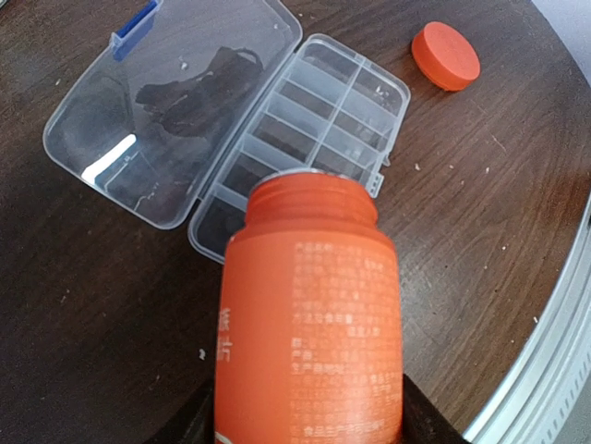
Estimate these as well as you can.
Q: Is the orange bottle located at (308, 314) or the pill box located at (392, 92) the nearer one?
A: orange bottle
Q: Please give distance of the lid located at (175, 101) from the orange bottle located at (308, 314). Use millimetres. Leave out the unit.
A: 127
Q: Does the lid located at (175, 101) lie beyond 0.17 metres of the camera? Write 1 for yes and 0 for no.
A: 0
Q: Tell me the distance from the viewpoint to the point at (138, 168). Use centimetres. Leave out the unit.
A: 12.8
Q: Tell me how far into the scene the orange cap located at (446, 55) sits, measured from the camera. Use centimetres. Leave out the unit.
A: 17.1
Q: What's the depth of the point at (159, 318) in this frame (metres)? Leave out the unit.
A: 0.122
